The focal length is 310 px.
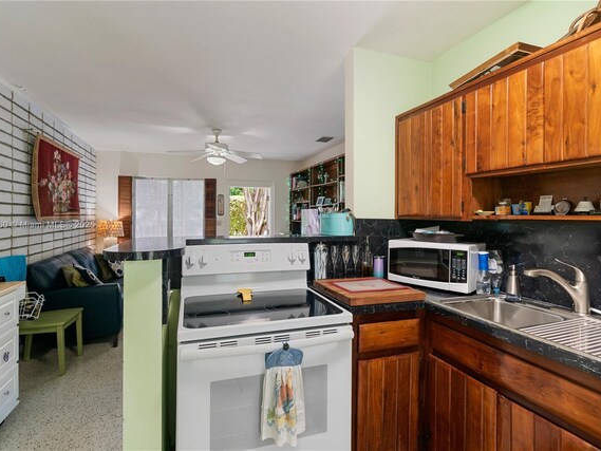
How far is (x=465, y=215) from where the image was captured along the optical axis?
1.83 metres

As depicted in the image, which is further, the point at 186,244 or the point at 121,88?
the point at 121,88

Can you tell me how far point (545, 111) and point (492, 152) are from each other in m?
0.28

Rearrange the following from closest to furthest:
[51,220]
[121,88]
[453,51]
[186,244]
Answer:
1. [186,244]
2. [453,51]
3. [121,88]
4. [51,220]

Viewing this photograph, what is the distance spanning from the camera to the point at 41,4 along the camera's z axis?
5.85 ft

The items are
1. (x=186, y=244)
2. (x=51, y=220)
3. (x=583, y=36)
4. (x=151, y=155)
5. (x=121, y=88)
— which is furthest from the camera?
(x=151, y=155)

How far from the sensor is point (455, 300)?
1.69 metres

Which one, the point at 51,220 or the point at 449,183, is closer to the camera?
the point at 449,183

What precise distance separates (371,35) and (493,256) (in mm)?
1617

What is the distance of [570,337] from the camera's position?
3.91ft

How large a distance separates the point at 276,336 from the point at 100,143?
5198mm

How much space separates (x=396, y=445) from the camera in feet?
5.31

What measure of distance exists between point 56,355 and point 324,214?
3.04 m

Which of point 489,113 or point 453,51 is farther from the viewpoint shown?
point 453,51

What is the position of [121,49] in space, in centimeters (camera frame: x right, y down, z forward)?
(-130, -128, 225)

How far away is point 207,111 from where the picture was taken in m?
3.56

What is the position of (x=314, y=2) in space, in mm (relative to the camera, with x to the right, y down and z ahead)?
(77, -1257, 1755)

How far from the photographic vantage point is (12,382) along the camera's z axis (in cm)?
210

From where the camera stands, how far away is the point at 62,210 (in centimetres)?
383

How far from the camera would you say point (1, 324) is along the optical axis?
6.43ft

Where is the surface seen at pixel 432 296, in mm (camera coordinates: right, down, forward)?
(750, 402, 1775)

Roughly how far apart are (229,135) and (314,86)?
2.10 meters

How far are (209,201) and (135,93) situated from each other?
125 inches
